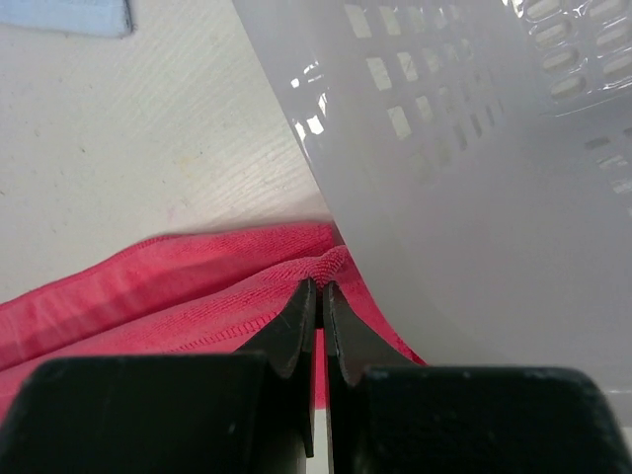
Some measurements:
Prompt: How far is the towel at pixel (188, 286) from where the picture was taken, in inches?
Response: 9.8in, roughly.

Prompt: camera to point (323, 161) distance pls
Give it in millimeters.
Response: That's 188mm.

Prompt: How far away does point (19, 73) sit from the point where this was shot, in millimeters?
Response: The depth is 236mm.

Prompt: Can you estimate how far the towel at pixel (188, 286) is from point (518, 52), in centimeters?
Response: Best guess: 21.7cm.

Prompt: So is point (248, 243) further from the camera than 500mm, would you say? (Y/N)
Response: N

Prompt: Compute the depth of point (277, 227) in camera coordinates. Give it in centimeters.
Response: Maybe 20.4cm.

